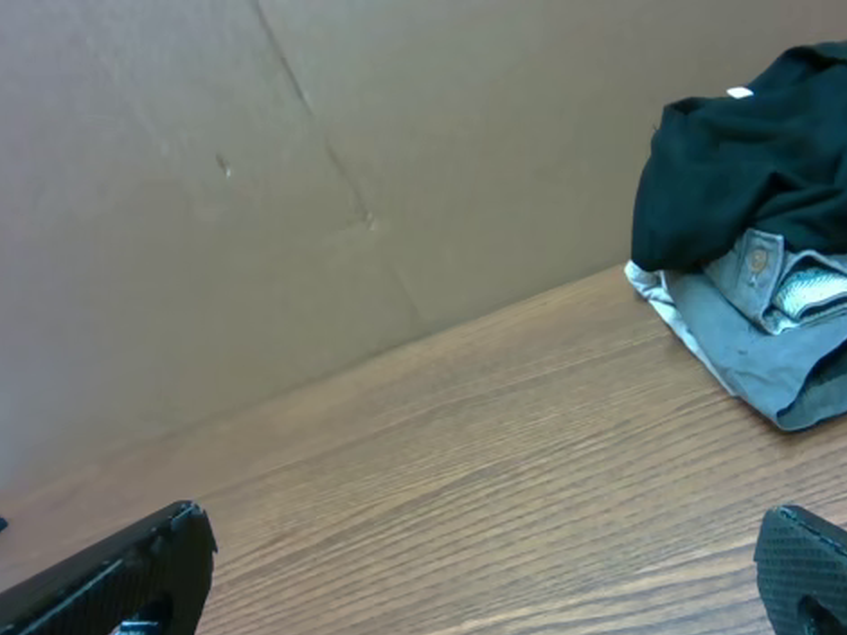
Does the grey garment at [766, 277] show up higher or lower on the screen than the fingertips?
In the 2D image, the grey garment at [766, 277] appears higher than the fingertips.
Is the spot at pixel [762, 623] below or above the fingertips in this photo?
In the photo, the spot at pixel [762, 623] is below the fingertips.
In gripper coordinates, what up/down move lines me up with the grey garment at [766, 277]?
It's 5 cm down in the gripper's frame.
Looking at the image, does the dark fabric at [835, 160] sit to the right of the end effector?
yes
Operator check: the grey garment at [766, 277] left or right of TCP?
From what I can see, right.
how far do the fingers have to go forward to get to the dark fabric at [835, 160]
30 cm.
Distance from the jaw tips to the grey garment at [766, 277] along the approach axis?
The grey garment at [766, 277] is 26 cm ahead.
